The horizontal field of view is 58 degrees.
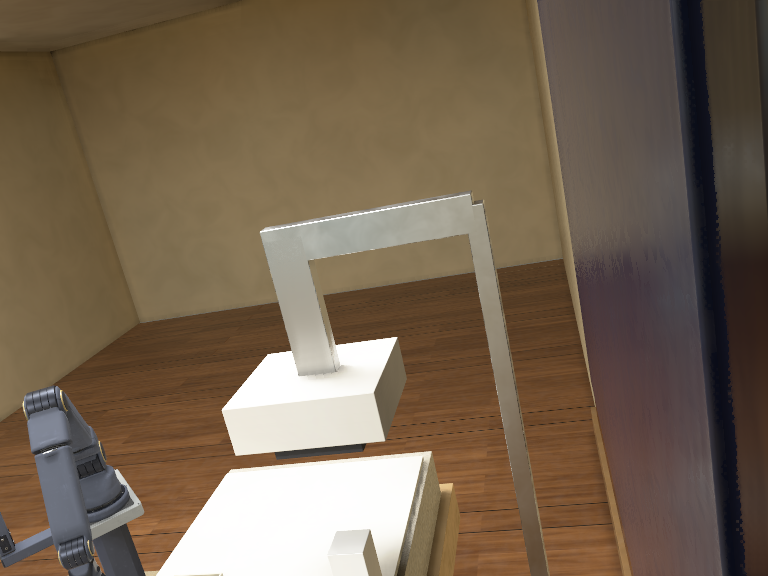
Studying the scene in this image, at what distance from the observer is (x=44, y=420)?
1.372 meters

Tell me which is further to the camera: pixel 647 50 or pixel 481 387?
pixel 481 387

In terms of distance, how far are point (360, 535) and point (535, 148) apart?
5208 millimetres

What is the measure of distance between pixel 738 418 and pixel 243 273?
270.62 inches

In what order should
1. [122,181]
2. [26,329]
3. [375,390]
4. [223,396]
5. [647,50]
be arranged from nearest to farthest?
1. [647,50]
2. [375,390]
3. [223,396]
4. [26,329]
5. [122,181]

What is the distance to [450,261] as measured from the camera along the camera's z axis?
651.1cm

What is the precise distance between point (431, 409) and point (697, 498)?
3750 millimetres

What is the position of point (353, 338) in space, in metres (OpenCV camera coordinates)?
(-0.240, 0.397, 5.457)

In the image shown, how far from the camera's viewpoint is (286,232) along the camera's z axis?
128.7 centimetres

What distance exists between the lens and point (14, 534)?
3.678m

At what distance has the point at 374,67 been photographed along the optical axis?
239.30 inches

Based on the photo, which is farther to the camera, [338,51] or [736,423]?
[338,51]

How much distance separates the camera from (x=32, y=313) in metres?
5.857

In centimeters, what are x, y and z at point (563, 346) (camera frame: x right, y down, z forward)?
(115.6, 37.7, 446.6)

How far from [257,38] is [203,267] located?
7.495ft

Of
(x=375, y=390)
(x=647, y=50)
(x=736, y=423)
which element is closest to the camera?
(x=736, y=423)

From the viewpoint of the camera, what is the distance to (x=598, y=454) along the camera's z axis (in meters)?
3.231

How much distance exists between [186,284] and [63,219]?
4.296 feet

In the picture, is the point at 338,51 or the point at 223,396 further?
the point at 338,51

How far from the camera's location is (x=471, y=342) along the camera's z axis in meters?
4.860

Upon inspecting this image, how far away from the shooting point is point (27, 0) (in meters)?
4.308

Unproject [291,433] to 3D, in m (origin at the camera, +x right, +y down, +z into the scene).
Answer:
(-0.172, 0.271, 1.292)

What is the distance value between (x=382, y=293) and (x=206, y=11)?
298.0cm
